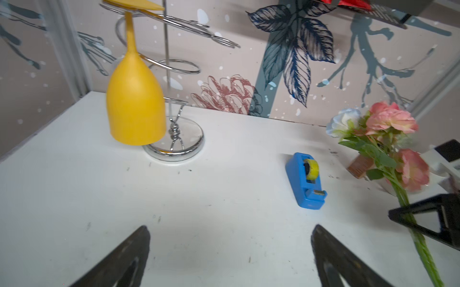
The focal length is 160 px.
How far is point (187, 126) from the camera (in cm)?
43.6
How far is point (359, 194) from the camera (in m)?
0.41
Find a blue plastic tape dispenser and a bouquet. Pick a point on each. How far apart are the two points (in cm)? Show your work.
Blue plastic tape dispenser: pixel (302, 168), depth ≈ 37.1 cm
Bouquet: pixel (371, 134), depth ≈ 31.9 cm
Offset across the image ≈ 13.4 cm
Depth offset = 37.1 - 31.9 = 5.2 cm
Distance = sqrt(offset across the image^2 + depth offset^2) = sqrt(13.4^2 + 5.2^2) = 14.4 cm
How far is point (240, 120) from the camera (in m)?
0.55
